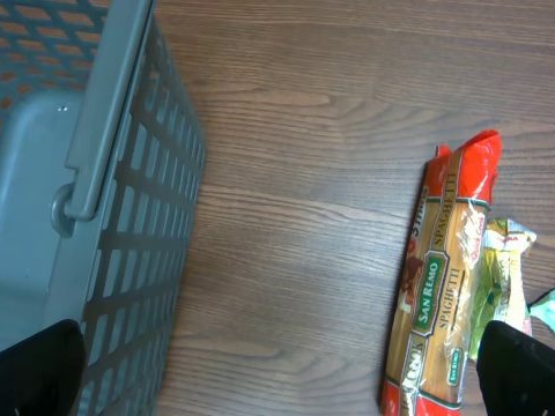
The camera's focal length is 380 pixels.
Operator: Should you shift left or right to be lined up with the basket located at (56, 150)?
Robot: Left.
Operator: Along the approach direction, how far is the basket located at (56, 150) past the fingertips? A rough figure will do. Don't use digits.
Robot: Fourteen inches.
